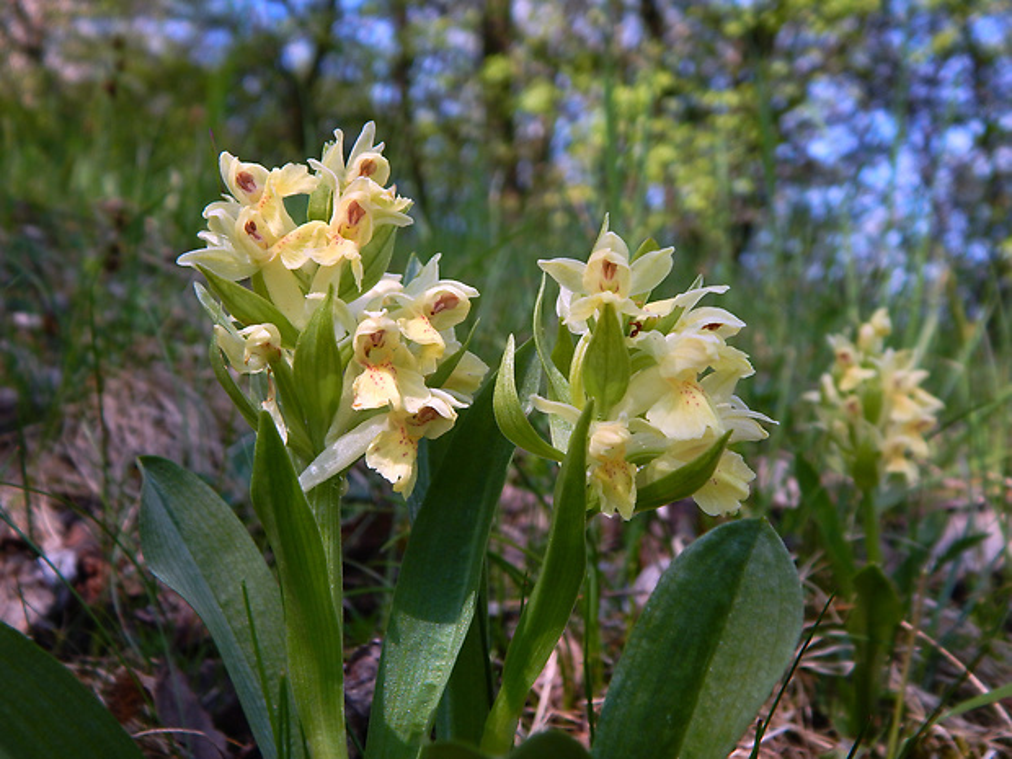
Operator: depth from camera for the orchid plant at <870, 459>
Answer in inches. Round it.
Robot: 13
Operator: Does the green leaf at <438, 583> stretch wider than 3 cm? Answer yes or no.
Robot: No
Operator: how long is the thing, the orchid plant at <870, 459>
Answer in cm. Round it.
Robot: 13
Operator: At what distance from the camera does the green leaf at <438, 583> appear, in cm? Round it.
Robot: 21
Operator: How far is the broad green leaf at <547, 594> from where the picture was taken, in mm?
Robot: 198
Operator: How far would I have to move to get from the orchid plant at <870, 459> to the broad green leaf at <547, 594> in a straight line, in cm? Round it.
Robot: 18
